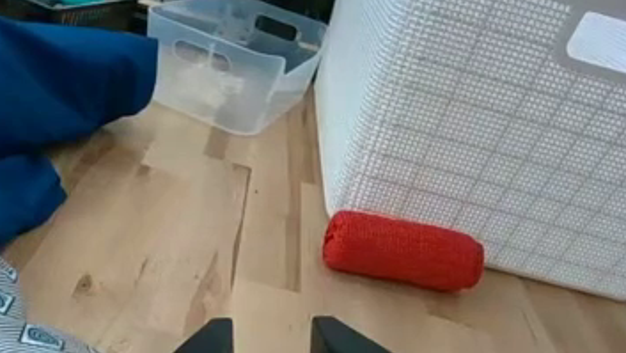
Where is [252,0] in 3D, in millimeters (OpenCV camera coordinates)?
(-75, -208, 706)

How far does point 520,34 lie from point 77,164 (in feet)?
1.007

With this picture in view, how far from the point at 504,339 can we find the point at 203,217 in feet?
0.716

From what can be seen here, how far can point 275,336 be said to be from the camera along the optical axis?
0.323m

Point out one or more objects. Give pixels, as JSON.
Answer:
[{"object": "clear plastic container", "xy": [227, 59]}]

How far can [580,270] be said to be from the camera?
46.1 centimetres

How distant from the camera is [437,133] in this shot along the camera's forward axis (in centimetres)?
40.1

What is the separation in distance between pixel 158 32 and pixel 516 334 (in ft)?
1.253

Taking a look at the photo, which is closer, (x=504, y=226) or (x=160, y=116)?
(x=504, y=226)

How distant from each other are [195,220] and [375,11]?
0.196 metres

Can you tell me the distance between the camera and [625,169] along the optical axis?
41.5 cm

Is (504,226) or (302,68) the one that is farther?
(302,68)

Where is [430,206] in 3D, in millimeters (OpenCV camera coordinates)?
(82, 23, 431)

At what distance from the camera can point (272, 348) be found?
313 millimetres

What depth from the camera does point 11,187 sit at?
0.326 meters

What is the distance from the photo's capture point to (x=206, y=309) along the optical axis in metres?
0.323

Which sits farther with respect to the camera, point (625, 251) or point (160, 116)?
point (160, 116)

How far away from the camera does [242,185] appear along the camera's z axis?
46.4 cm
